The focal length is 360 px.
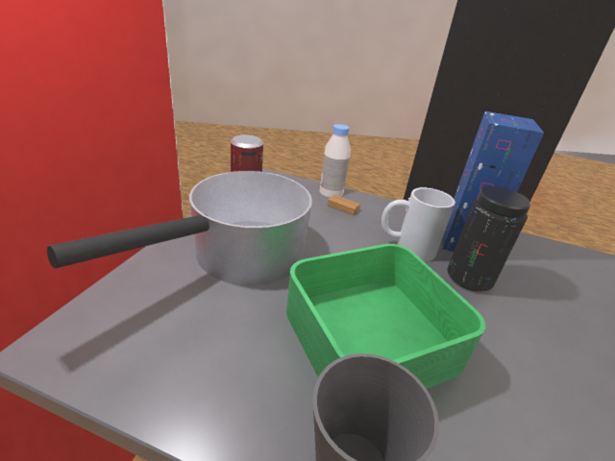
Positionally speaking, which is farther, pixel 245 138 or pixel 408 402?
pixel 245 138

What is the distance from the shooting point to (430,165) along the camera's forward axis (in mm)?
1723

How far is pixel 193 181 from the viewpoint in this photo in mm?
2732

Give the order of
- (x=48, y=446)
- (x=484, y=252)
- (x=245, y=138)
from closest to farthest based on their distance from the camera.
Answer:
(x=484, y=252) < (x=245, y=138) < (x=48, y=446)

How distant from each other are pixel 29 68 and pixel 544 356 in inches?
31.84

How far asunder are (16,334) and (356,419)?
0.63 m

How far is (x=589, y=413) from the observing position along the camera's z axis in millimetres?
383

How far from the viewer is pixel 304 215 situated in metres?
0.48

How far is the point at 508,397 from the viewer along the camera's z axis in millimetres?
390

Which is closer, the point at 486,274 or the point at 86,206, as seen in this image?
the point at 486,274

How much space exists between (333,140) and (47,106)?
47.9cm

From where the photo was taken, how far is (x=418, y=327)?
1.507 feet

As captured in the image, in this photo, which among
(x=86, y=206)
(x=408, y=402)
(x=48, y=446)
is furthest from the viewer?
(x=48, y=446)

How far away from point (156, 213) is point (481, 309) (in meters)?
0.75

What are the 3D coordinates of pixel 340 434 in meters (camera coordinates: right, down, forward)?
(0.030, 0.187, 0.333)

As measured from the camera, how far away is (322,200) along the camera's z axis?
0.73m

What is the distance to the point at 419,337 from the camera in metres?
0.45

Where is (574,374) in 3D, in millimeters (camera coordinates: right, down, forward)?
(311, 168, 425)

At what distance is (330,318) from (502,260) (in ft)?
0.83

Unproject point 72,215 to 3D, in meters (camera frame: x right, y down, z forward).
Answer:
(-0.437, -0.028, 0.677)

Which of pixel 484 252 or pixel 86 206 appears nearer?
pixel 484 252

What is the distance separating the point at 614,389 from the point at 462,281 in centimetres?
20.0

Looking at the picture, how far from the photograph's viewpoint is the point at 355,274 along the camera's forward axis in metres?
0.50
